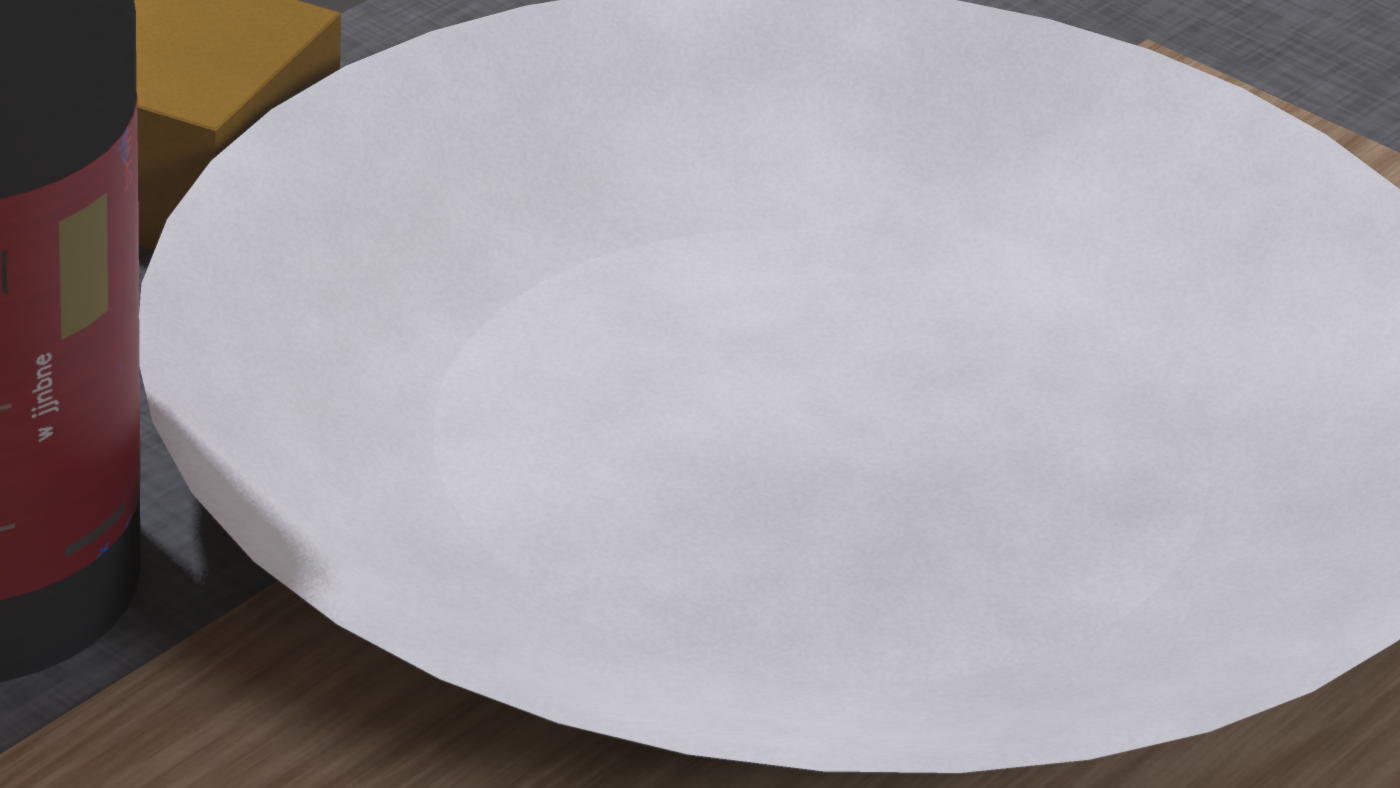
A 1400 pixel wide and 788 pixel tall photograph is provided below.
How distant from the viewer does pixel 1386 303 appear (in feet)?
2.453

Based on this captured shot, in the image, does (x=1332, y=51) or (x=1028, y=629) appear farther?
(x=1332, y=51)

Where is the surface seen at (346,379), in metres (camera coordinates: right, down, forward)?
(-0.055, -0.002, 0.730)

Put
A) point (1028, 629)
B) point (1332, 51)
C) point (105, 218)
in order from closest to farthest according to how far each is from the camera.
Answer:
point (105, 218), point (1028, 629), point (1332, 51)

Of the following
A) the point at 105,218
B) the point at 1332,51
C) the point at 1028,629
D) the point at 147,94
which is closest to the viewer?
the point at 105,218

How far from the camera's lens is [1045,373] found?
0.752 metres

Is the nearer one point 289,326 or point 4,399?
point 4,399

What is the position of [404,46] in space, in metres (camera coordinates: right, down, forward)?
(-0.049, -0.058, 0.783)

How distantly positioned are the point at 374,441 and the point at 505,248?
0.059 metres

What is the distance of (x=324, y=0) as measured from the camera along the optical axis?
7.018 ft

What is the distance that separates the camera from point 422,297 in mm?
753

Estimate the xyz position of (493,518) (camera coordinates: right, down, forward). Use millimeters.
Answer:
(-31, 19, 712)

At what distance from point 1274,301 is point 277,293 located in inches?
6.28

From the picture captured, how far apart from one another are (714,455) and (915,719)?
0.076 meters

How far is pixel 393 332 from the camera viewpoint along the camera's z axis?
0.744 metres

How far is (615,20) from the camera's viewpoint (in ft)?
2.617

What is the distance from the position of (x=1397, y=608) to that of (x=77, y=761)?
7.42 inches

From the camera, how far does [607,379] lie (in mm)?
744

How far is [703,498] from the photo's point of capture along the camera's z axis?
0.719m

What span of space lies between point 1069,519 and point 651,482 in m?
0.064

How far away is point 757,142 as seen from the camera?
79.2cm

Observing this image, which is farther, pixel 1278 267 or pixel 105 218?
pixel 1278 267

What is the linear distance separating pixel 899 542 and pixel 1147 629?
42 mm
